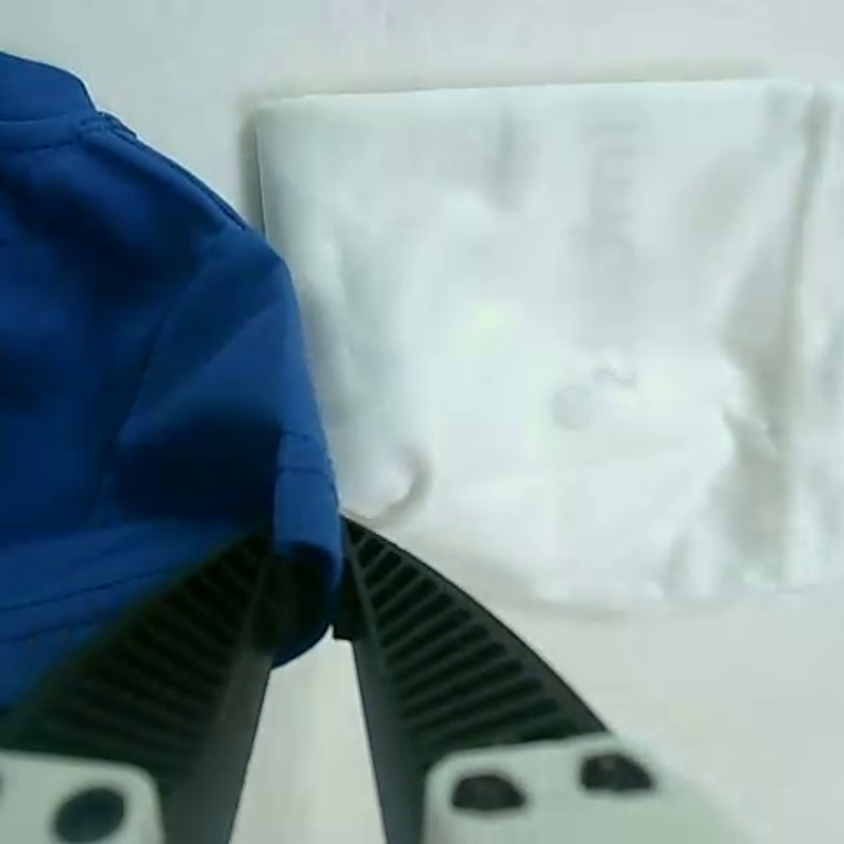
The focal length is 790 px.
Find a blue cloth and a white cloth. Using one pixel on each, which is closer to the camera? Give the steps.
Blue cloth: pixel (50, 391), depth ≈ 18.9 cm
White cloth: pixel (581, 294), depth ≈ 21.1 cm
Comparison: 18.9 < 21.1
Closer: blue cloth
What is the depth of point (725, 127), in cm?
20.8
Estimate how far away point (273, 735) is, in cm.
22.6
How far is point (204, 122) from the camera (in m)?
0.213
